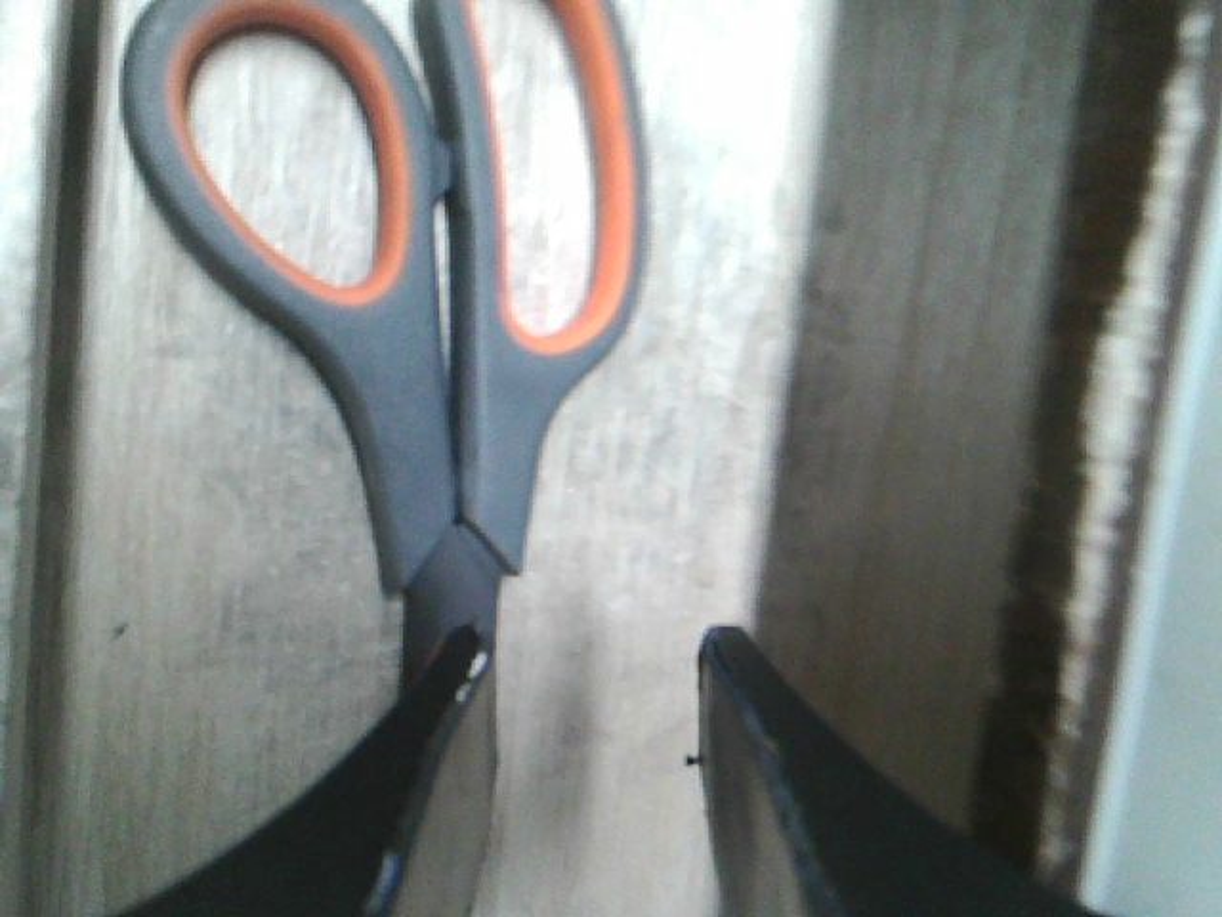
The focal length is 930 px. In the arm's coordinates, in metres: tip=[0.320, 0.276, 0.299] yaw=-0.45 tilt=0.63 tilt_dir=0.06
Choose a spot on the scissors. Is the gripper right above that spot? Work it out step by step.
Scissors: at (447, 438)
Spot straight below the gripper: (463, 615)
Gap right in the picture: about -0.003 m
Gap up in the picture: about 0.031 m
Picture right, in the arm's axes = (cos(yaw), sin(yaw)) = (cos(-0.45), sin(-0.45)) = (0.900, -0.435)
Picture up, in the arm's axes = (-sin(yaw), cos(yaw)) = (0.435, 0.900)
Move = gap right * picture right + gap up * picture up = -0.003 * (0.900, -0.435) + 0.031 * (0.435, 0.900) = (0.011, 0.029) m
New position = tip + move = (0.320, 0.276) + (0.011, 0.029) = (0.331, 0.305) m
Length of the move = sqrt(0.011^2 + 0.029^2) = 0.031 m
Lined up (within 0.02 m)? 0.031 >= 0.02, so no
